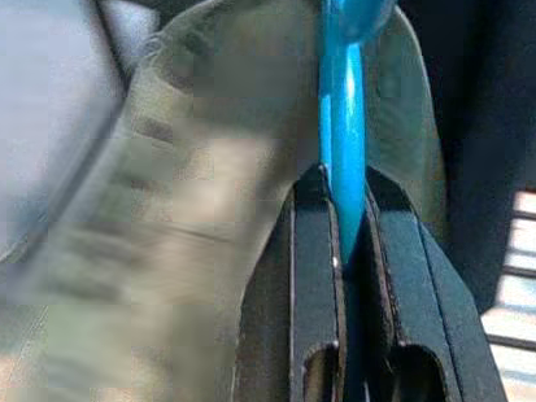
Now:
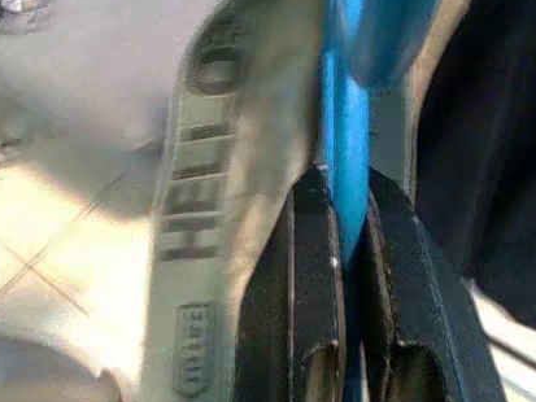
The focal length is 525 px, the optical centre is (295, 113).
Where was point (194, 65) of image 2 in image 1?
moved
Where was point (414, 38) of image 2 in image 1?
on the gripper
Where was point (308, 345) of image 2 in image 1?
on the gripper
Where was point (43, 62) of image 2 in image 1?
out of view
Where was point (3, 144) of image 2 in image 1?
out of view
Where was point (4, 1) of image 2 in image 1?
out of view
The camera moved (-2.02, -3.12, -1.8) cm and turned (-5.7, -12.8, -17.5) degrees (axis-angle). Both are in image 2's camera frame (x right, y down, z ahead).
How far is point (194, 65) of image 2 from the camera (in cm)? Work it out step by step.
In image 1: it moved, so can't triangulate
Estimated depth ≈ 12.9 cm
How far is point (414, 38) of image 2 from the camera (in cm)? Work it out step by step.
In image 1: it moves with the camera, so can't triangulate
Estimated depth ≈ 6.1 cm
